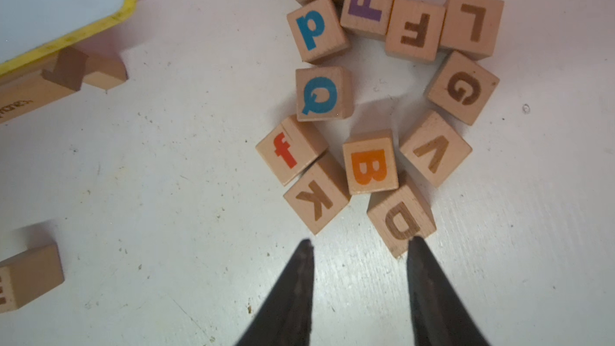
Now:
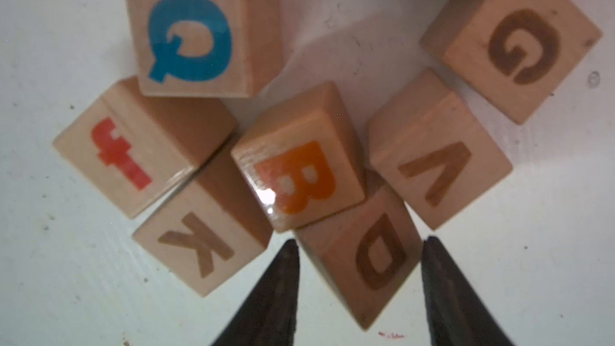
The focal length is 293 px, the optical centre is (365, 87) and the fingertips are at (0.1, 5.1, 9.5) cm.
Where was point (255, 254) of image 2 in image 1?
[343, 205]
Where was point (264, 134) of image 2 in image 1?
[356, 140]
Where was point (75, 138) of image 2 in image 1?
[266, 143]
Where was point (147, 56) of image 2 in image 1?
[302, 103]
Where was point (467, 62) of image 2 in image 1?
[438, 97]
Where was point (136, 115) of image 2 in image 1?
[293, 131]
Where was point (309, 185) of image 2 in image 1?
[374, 171]
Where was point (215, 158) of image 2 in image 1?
[325, 154]
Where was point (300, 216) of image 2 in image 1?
[366, 187]
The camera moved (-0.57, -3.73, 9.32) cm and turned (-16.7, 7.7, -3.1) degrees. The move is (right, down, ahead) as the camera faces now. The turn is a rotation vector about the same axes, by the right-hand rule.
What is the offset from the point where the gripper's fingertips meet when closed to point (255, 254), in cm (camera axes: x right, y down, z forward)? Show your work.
In image 1: (343, 205)
Lens distortion: small
Without the rotation = (343, 205) rotated by (16.7, -7.7, 3.1) degrees = (302, 113)
Shift in y = 113 − 254 = -141 px
Pixels from centre = 113 − 87 = 26 px
Depth = (focal length × move down − pixels from centre × move ahead) ÷ shift = (293 × (-3.73) − 26 × 9.32) ÷ (-141) = (-1092.89 − 242.32) ÷ (-141) = -1335.21 ÷ (-141) = 9.5 cm
Right of the camera ≈ -3.5 cm
Down from the camera ≈ 5.0 cm
Offset = (right, down, depth) − fingertips = (-3.5, 5.0, 9.5) − (0.1, 5.1, 9.5) = (-3.6, -0.1, 0.0) cm
Would the fingertips close on that exact spot? maybe
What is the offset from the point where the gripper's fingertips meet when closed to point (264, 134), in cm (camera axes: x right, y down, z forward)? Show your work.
In image 1: (356, 140)
Lens distortion: small
Without the rotation = (356, 140) rotated by (16.7, -7.7, 3.1) degrees = (316, 52)
Shift in y = 52 − 134 = -82 px
Pixels from centre = 52 − 87 = -35 px
Depth = (focal length × move down − pixels from centre × move ahead) ÷ shift = (293 × (-3.73) − (-35) × 9.32) ÷ (-82) = (-1092.89 − (-326.2)) ÷ (-82) = -766.69 ÷ (-82) = 9.3 cm
Right of the camera = (x − centre x) × depth ÷ focal length = (264 − 365) × 9.3 ÷ 293 = -3.2 cm
Down from the camera = (y − centre y) × depth ÷ focal length = (134 − 87) × 9.3 ÷ 293 = 1.5 cm
Offset = (right, down, depth) − fingertips = (-3.2, 1.5, 9.3) − (0.1, 5.1, 9.5) = (-3.3, -3.6, -0.2) cm
Would the fingertips close on that exact spot? no
